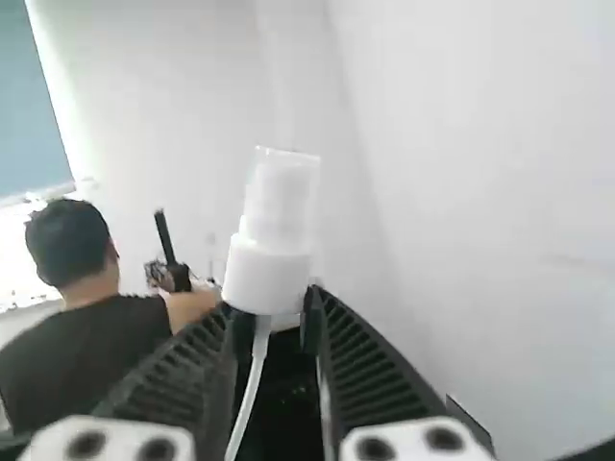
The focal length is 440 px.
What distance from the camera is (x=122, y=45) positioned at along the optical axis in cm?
227.1

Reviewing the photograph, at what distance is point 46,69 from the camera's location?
2335 mm

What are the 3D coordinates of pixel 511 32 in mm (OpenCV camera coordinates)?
(507, -470, 1060)

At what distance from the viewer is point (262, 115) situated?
213.5 cm

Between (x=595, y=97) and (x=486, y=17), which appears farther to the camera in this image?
(x=486, y=17)

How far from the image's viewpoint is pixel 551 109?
3.257 feet

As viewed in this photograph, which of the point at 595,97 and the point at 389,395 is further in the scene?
the point at 595,97

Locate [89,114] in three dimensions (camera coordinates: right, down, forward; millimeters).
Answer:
(-1120, -588, 2311)

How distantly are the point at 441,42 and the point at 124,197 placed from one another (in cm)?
173.1

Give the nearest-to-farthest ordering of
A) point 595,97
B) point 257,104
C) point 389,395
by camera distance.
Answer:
point 389,395 → point 595,97 → point 257,104

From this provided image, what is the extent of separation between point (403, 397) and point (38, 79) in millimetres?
2849

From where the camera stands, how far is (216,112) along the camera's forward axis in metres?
2.19

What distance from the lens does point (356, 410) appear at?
86 millimetres

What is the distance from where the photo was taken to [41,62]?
2348 mm

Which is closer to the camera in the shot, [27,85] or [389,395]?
[389,395]

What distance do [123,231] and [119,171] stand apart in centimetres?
31.9

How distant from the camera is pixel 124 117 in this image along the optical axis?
228.5cm

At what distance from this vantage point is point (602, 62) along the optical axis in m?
0.86

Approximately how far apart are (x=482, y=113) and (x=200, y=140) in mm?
1452

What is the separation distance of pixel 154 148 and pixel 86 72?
54.4 centimetres

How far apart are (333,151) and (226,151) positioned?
55.4 cm

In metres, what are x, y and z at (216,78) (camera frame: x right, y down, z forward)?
(-0.428, -0.739, 2.185)

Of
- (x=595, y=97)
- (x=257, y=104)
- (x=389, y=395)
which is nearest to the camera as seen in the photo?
(x=389, y=395)
